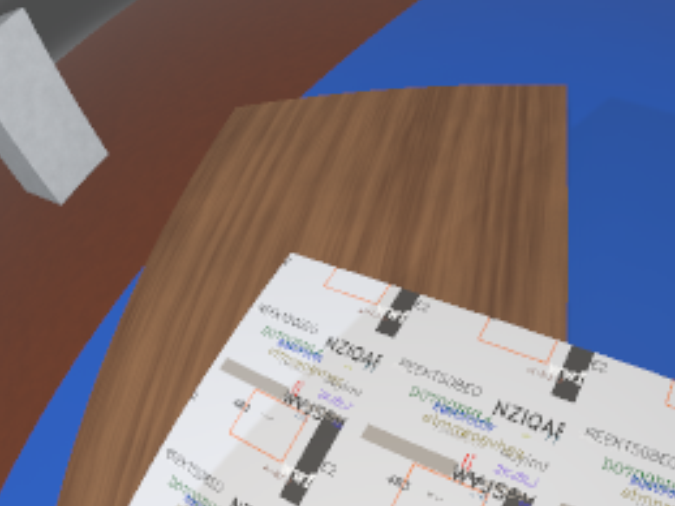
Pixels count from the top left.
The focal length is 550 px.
**Roughly how far is pixel 144,108 from pixel 561,356 in the actual scene (millimetres)?**
2817 millimetres

**Along the viewing direction, how far away is pixel 212,256 (millimetres)?**
291 millimetres

**Camera-to-pixel 553,473 range (millimetres)?**
164 millimetres

**What is the depth value of pixel 1,100 (millimetres)?**
1954 millimetres

